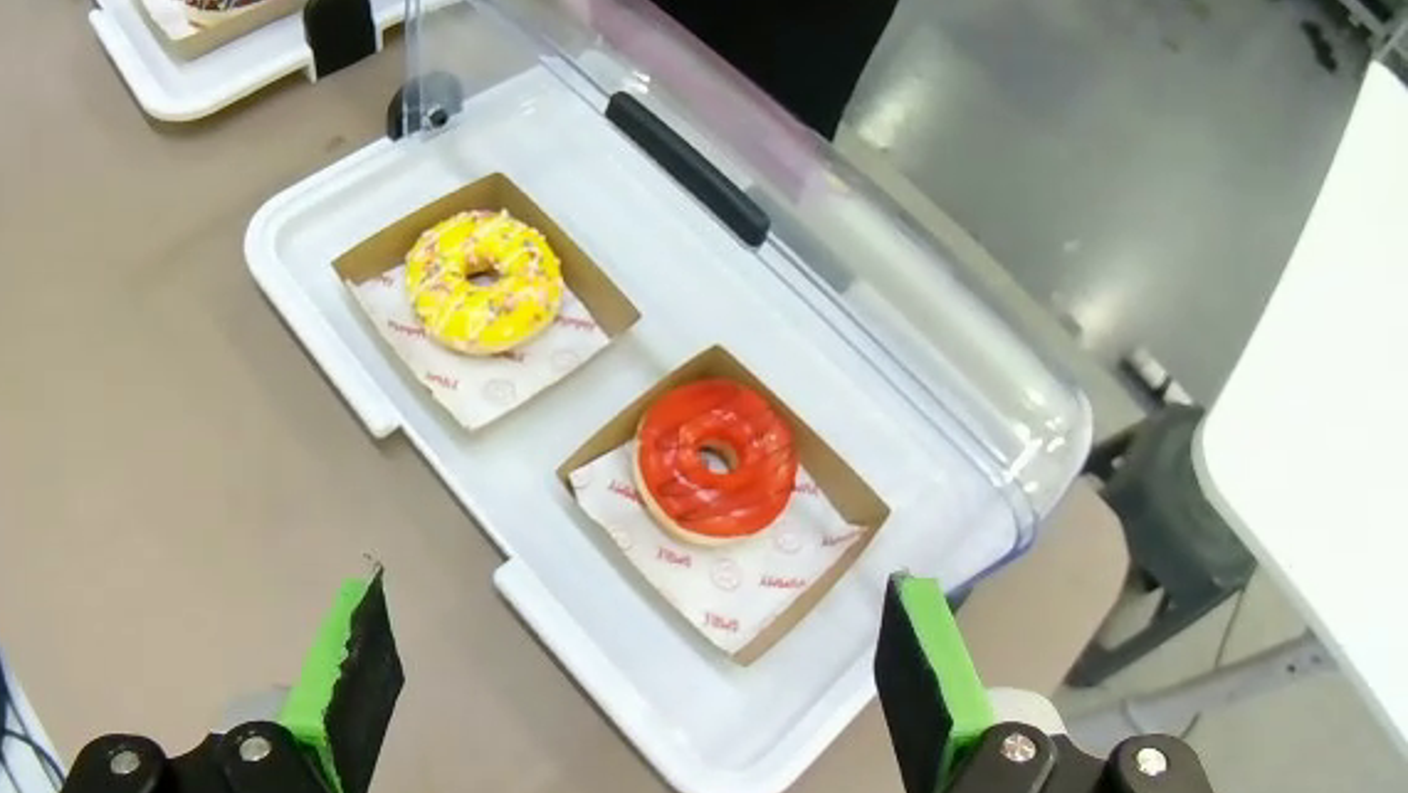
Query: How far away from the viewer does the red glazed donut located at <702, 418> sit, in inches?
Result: Around 19.2 inches.
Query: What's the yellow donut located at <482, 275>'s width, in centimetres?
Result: Around 9.0 centimetres.
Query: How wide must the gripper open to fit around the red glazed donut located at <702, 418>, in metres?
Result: Around 0.088 metres.
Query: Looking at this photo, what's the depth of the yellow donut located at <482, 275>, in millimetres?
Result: Around 547 millimetres.
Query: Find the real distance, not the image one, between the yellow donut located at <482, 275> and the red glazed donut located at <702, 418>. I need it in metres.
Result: Around 0.166 metres.
